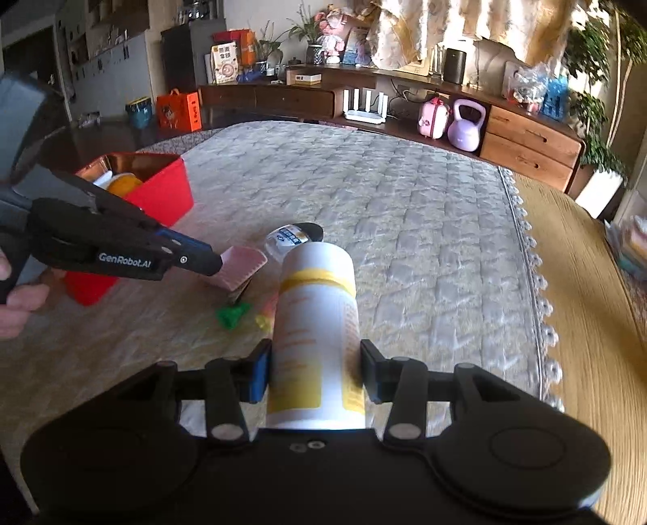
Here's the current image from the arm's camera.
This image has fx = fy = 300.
Length of the straight line joining the spot at (x=303, y=355) and the spot at (x=248, y=85) (cm)? Tell me briefly.

Roughly 207.5 cm in a straight line.

How far back from the spot at (x=119, y=313) is the spot at (x=248, y=85) along the optical axis (cm)? Tell me briefly.

Around 145.9 cm deeper.

At what distance from the camera does the spot at (x=176, y=194) appear (cm)? Tell me briefly.

Depth: 29.5 cm.

What's the distance from my viewpoint to the spot at (x=303, y=355) (cm)? Tell me briefly.

11.5 cm from the camera.

how far away is the spot at (x=537, y=110) from the camera in this shot
Give it in cm. Tell me briefly.

Somewhere near 104.9 cm.

The spot at (x=337, y=464) — depth (cm)? Answer in a sentence.

The depth is 4.9 cm.

